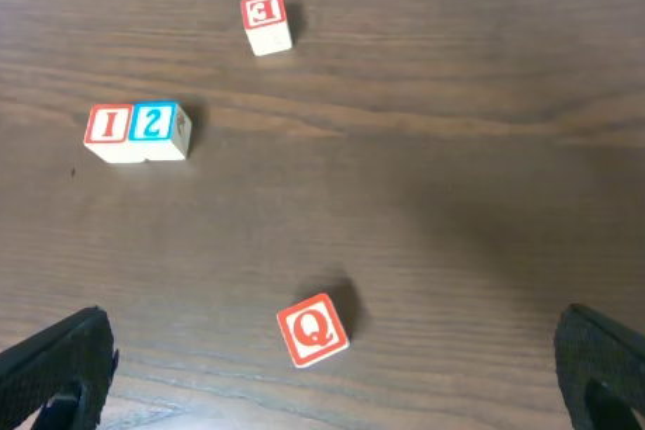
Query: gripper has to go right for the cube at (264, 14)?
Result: no
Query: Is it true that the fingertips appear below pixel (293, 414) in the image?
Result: no
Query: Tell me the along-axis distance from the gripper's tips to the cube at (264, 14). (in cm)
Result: 27.1 centimeters
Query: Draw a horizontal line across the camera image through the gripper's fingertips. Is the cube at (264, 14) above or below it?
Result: above
